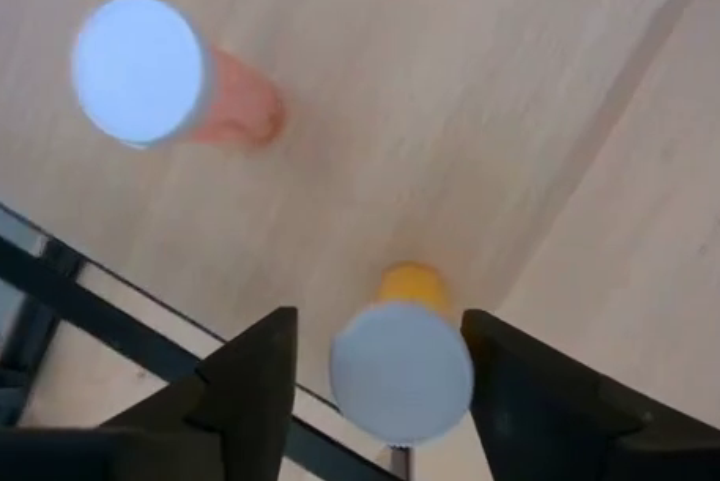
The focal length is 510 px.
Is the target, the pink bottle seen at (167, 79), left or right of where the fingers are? Left.
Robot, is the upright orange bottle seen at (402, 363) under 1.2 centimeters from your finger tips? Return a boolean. False
